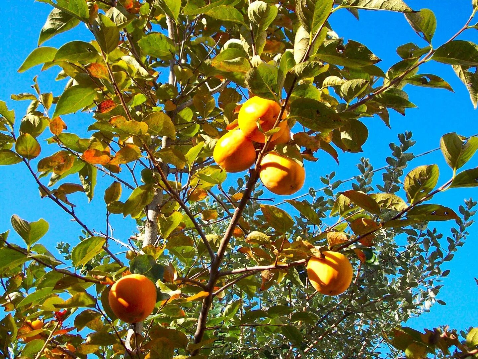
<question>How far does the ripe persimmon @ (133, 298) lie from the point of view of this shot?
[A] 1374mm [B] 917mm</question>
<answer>B</answer>
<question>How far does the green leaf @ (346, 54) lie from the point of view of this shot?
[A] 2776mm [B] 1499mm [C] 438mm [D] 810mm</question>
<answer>D</answer>
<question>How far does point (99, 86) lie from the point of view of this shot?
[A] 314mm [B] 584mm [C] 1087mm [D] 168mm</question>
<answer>C</answer>
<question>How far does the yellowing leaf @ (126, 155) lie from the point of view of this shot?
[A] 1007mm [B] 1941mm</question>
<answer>A</answer>
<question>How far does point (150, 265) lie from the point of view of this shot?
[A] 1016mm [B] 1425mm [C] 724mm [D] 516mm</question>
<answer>A</answer>
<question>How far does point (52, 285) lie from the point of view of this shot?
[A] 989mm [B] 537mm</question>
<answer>A</answer>
